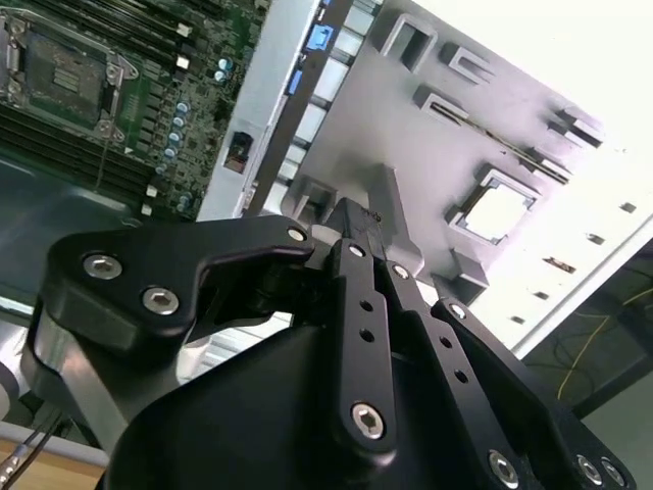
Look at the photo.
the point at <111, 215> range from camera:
36 cm.
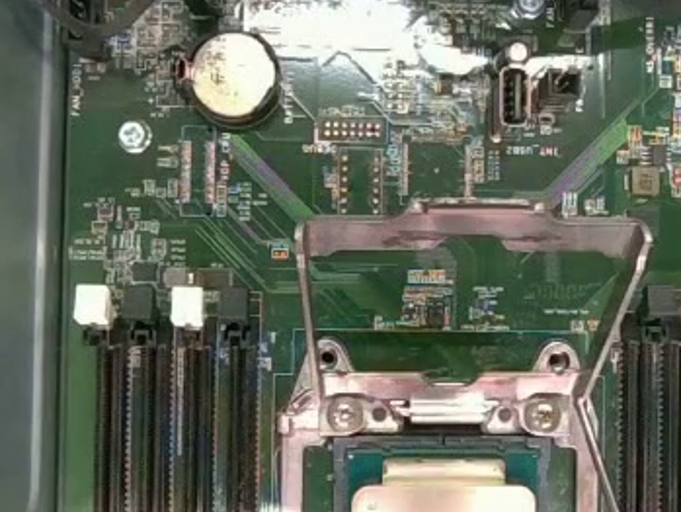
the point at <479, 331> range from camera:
19 cm.
